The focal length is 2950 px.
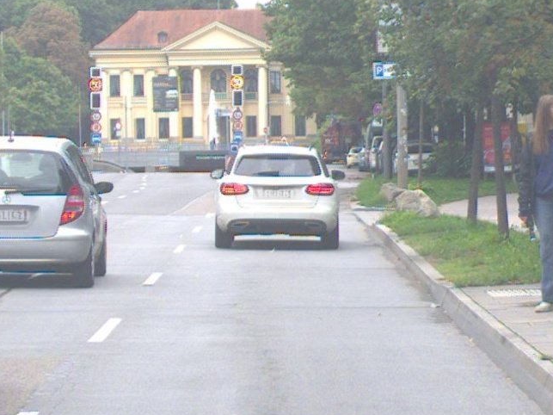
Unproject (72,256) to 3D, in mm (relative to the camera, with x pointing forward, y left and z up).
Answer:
(29974, 2075, -490)

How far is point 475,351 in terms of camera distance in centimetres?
2118

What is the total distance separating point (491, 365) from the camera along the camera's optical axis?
2011cm

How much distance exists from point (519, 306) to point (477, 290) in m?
3.51

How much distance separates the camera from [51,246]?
29.8 m

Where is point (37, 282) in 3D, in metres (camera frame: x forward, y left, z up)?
(29.60, 2.40, -0.75)

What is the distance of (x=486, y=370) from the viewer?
1958 cm

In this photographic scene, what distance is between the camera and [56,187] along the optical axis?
2983 cm

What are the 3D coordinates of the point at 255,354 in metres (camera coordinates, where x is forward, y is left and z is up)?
(20.54, 0.14, -1.01)

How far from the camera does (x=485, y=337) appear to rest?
22803 mm

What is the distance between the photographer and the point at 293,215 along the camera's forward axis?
1614 inches

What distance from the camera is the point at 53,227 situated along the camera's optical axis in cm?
2978

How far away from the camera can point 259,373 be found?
1900cm
